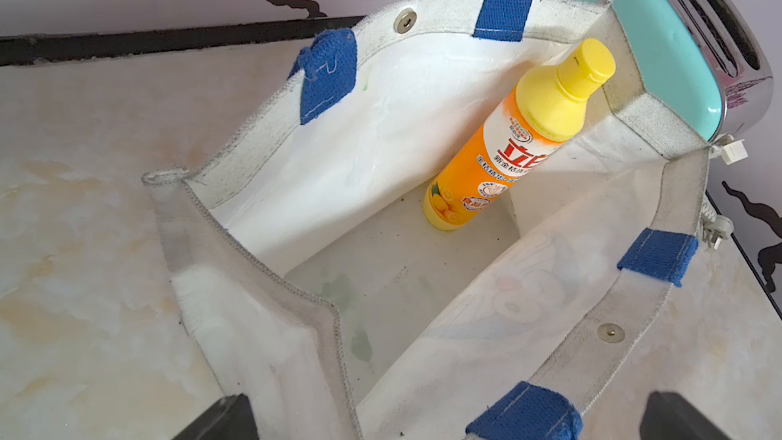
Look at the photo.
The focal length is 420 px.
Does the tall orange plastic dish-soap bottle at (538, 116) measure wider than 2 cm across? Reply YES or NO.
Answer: YES
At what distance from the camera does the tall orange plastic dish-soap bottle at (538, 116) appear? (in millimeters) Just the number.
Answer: 290
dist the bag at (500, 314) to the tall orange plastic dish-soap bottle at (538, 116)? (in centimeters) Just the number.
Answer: 12.5
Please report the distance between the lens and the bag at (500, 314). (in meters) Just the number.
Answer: 0.257
